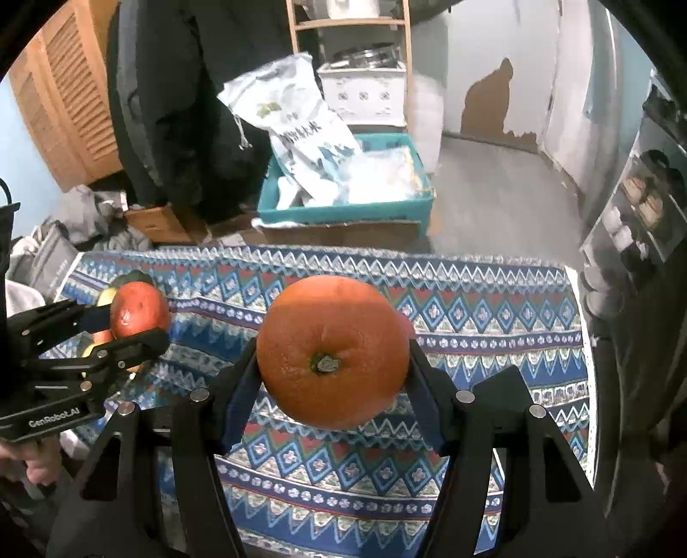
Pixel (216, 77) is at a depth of 41 cm.
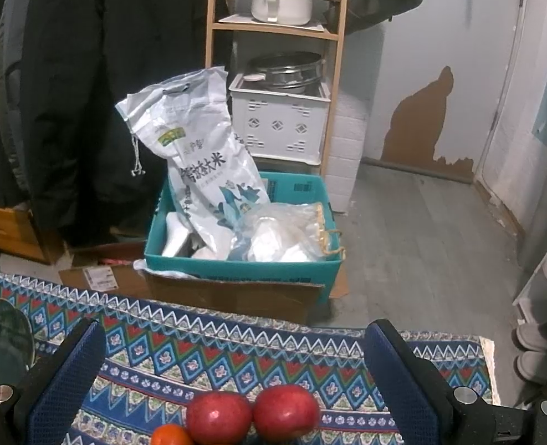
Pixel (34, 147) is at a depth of 52 cm.
